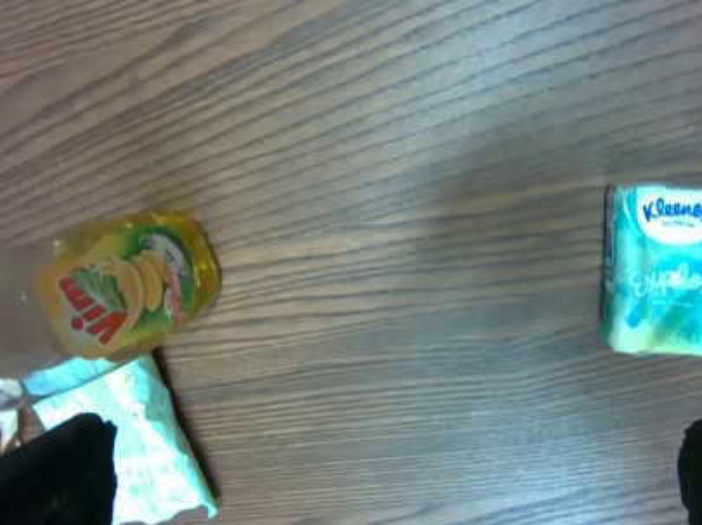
To center on the bottle @ (18, 321), the arm must translate left.
The left/right displacement of the Kleenex pack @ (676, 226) relative to the tool tip is 0.11 meters right.
